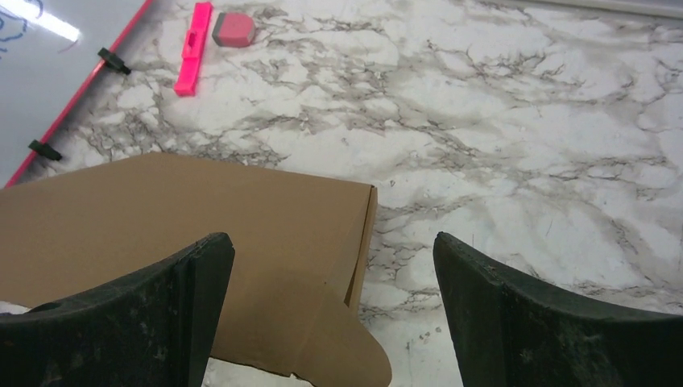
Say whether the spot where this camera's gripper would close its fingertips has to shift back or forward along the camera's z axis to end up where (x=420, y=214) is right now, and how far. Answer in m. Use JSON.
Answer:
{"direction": "forward", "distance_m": 0.247}

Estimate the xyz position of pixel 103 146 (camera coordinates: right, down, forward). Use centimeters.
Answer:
(-32.9, -6.7, 47.4)

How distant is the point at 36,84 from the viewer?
17.54 inches

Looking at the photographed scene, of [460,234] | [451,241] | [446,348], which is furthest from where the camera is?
[460,234]

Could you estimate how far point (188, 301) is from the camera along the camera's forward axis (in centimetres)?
10.7

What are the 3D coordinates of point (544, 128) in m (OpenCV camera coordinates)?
(0.237, -0.079, 0.410)

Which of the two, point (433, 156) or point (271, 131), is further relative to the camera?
point (271, 131)

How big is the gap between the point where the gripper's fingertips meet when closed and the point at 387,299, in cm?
24.8

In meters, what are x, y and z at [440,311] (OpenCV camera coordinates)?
(0.102, 0.121, 0.364)

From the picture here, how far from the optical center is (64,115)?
0.47 m

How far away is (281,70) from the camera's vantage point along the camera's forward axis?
0.48 meters

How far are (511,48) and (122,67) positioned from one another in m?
0.53

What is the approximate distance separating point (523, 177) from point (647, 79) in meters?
0.20

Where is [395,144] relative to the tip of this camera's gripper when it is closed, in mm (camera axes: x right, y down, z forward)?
(68, -81, 276)

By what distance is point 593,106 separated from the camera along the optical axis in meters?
0.41

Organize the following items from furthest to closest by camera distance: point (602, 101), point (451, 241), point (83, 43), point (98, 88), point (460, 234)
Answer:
point (98, 88)
point (83, 43)
point (602, 101)
point (460, 234)
point (451, 241)

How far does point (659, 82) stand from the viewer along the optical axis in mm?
410

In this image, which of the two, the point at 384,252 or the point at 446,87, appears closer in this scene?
the point at 384,252

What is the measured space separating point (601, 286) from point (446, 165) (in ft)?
0.66

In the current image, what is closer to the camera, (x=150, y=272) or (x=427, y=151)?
(x=150, y=272)

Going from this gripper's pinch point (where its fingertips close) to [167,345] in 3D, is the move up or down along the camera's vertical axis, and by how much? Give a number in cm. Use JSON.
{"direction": "down", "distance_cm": 2.2}

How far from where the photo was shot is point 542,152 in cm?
40.1

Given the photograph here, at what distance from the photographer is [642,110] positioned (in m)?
0.40

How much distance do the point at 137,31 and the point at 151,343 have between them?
591 millimetres

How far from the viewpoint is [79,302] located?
0.249ft

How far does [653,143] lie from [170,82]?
2.010 ft

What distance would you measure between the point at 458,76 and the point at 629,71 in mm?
202
